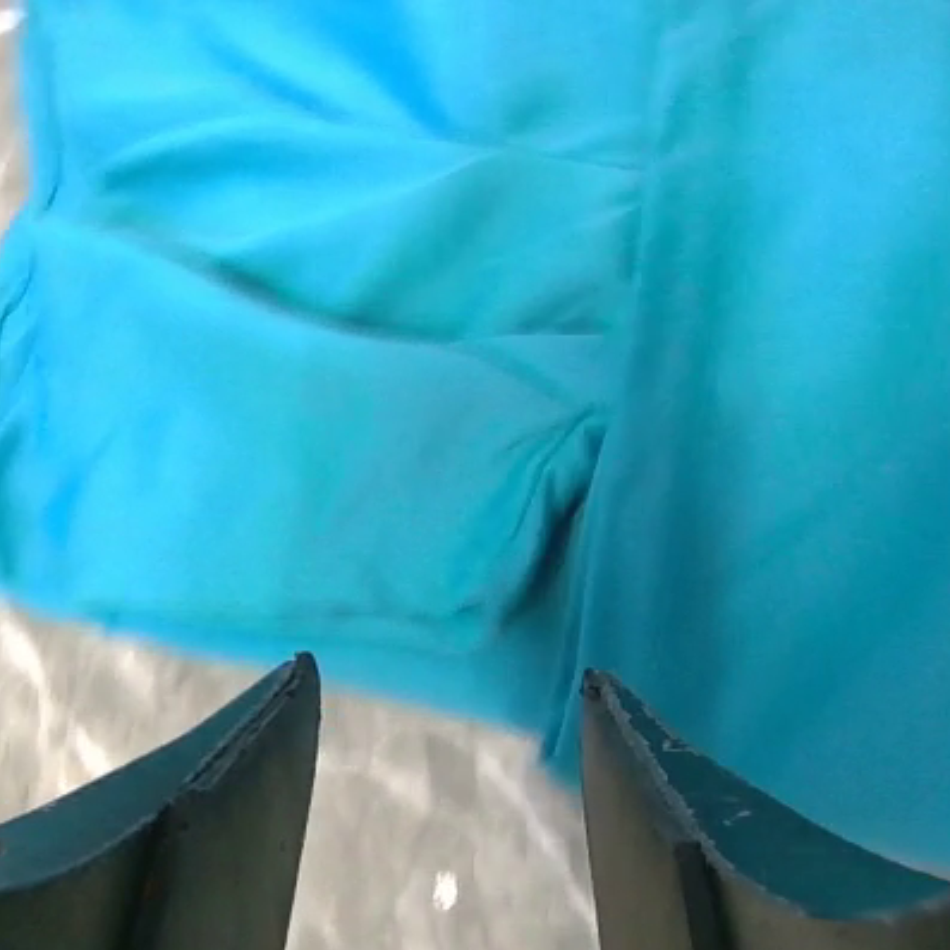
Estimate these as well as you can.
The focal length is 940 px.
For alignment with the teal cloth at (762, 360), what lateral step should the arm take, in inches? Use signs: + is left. -2.6
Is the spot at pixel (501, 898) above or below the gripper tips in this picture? below
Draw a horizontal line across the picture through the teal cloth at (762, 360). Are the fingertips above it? no
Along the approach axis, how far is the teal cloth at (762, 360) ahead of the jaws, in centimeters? 8.5
